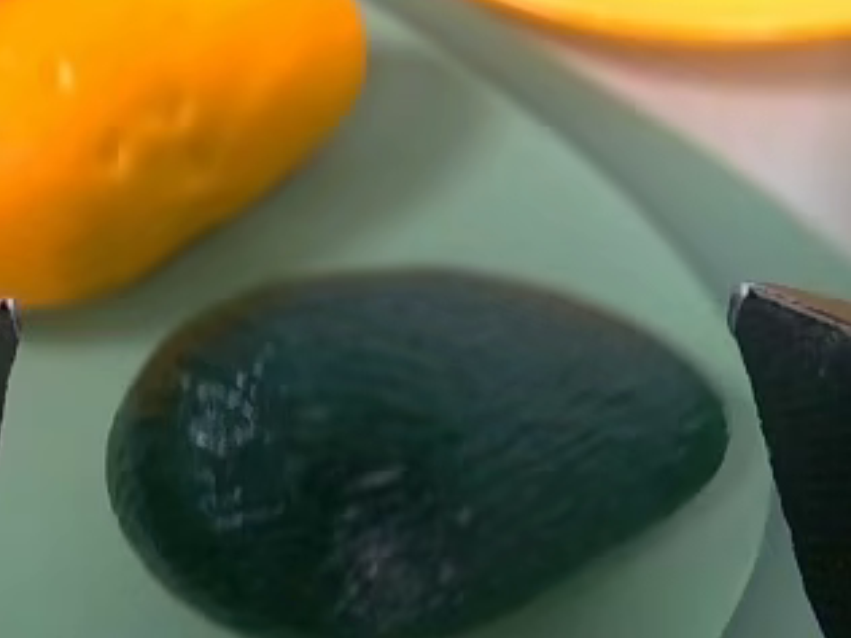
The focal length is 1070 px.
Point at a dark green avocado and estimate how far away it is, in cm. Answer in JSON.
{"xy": [359, 464], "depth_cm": 13.5}
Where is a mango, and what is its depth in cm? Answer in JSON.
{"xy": [125, 92], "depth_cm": 18.5}
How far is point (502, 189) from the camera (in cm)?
21.8
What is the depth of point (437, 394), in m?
0.139
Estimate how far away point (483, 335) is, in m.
0.147
